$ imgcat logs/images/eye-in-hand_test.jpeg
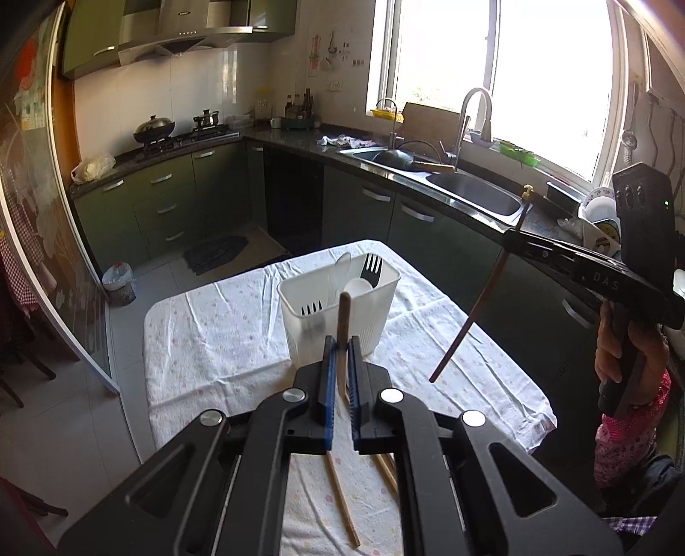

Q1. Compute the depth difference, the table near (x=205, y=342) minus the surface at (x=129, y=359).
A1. -630 millimeters

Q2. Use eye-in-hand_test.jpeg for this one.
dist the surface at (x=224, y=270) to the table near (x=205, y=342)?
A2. 1361 millimeters

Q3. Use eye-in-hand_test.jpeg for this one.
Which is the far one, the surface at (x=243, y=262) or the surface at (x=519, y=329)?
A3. the surface at (x=243, y=262)

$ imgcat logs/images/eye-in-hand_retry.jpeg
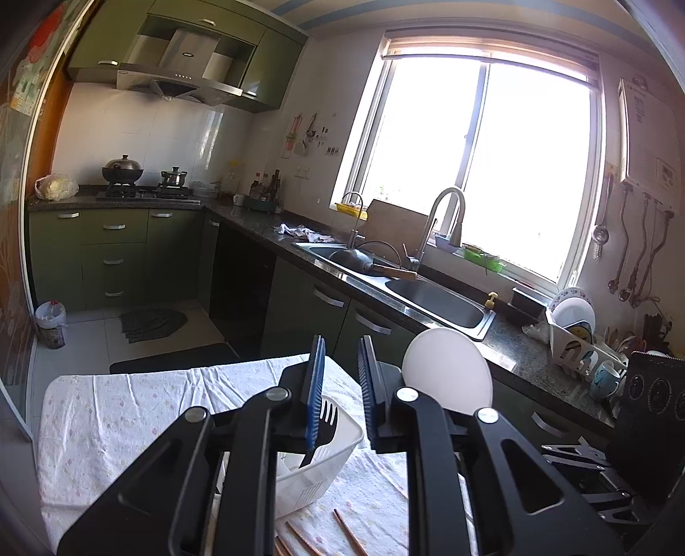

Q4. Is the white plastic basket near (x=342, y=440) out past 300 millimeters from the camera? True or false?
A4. false

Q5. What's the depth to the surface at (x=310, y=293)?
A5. 938 millimeters

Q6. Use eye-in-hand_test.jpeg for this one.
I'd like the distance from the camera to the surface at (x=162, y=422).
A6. 277 millimeters

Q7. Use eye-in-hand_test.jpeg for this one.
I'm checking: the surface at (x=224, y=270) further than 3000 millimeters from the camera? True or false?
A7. false

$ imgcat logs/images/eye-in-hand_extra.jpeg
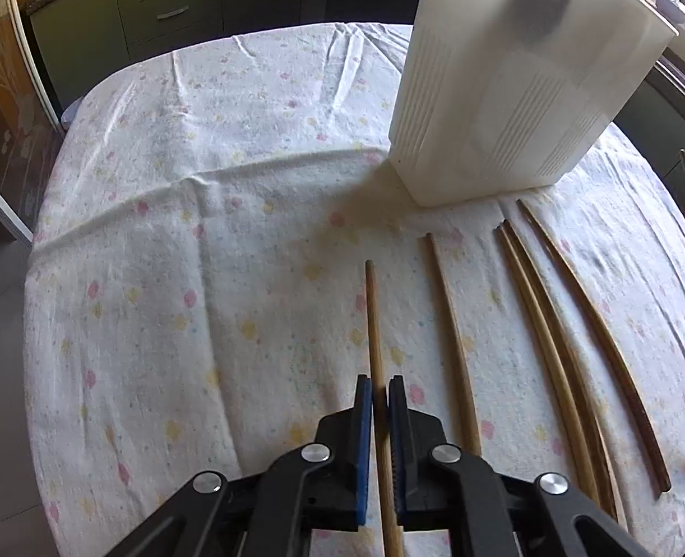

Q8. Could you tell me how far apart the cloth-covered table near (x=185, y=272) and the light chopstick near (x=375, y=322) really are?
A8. 98 millimeters

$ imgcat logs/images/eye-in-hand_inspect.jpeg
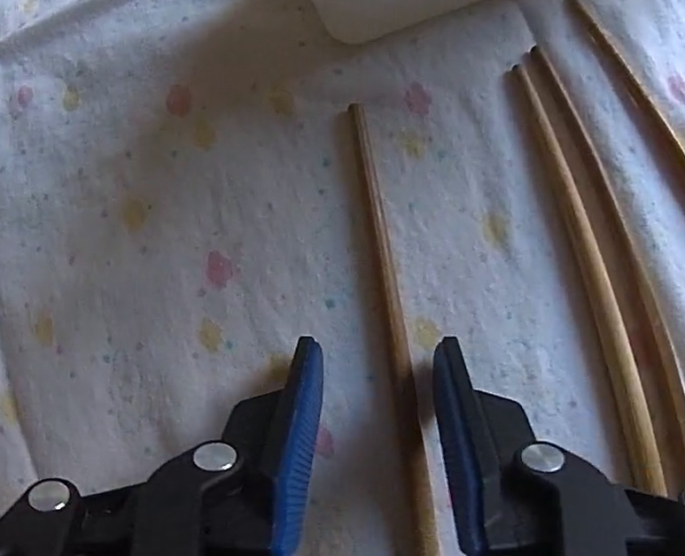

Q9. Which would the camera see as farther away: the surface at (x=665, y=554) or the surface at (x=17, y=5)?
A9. the surface at (x=17, y=5)

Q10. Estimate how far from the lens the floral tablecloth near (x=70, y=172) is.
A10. 143 millimeters

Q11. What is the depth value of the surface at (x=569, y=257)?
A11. 131 millimeters

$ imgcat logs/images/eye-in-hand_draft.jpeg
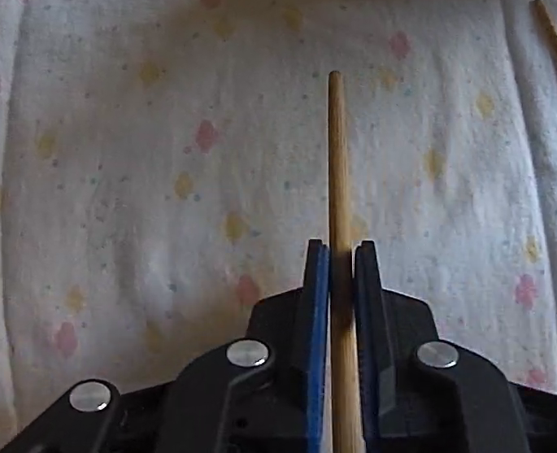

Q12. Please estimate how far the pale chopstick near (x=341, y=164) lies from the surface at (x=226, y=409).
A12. 80 millimeters

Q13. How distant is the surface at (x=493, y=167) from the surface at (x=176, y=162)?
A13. 99 millimeters

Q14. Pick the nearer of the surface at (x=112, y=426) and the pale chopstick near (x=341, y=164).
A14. the surface at (x=112, y=426)

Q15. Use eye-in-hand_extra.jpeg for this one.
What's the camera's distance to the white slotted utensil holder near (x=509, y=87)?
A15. 116 millimeters

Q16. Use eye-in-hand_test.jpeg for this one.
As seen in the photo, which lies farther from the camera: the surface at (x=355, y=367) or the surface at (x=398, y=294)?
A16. the surface at (x=398, y=294)

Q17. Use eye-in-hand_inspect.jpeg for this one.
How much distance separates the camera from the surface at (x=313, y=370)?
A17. 113 millimeters

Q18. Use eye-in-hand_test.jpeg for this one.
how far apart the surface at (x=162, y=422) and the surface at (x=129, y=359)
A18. 1177 millimeters

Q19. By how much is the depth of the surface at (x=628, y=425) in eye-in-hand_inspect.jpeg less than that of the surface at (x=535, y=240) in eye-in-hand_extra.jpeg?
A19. 67 millimeters

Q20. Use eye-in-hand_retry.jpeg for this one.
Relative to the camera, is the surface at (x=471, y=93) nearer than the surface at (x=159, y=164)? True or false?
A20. true

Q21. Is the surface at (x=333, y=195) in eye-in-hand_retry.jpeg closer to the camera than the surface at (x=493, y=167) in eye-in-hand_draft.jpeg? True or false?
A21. false

